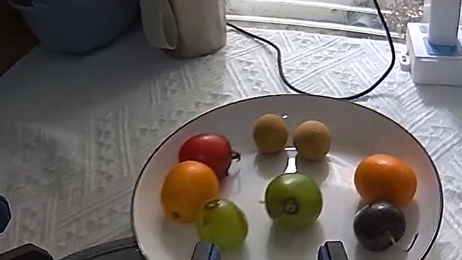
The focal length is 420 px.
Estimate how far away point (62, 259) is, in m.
0.241
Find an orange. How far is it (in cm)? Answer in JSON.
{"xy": [190, 189], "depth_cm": 23.6}
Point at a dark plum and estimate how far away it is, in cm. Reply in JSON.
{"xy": [379, 224], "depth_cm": 21.2}
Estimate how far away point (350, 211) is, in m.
0.248
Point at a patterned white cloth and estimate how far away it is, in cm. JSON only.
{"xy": [110, 141], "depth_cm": 32.7}
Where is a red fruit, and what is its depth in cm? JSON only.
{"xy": [204, 152], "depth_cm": 26.3}
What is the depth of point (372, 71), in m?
0.371
